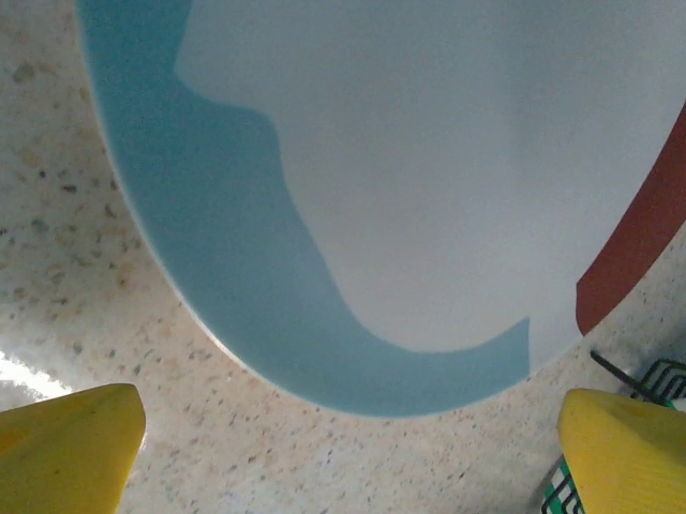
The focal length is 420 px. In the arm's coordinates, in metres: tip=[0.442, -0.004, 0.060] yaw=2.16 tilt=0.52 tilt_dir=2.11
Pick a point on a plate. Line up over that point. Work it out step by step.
Plate: at (397, 198)
Going straight down, the gripper lands at: (293, 331)
Offset right in the picture ≈ 0.039 m
Offset up in the picture ≈ 0.029 m
Picture right, in the arm's axes = (cos(yaw), sin(yaw)) = (cos(2.16), sin(2.16)) = (-0.556, 0.831)
Picture up, in the arm's axes = (-sin(yaw), cos(yaw)) = (-0.831, -0.556)
Move = offset right × picture right + offset up × picture up = 0.039 × (-0.556, 0.831) + 0.029 × (-0.831, -0.556) = (-0.046, 0.016) m
New position = tip + move = (0.442, -0.004) + (-0.046, 0.016) = (0.396, 0.012) m
Length of the move = √((-0.046)² + 0.016²) = 0.049 m
Lined up before moving (within 0.02 m)? 0.049 ≥ 0.02, so no
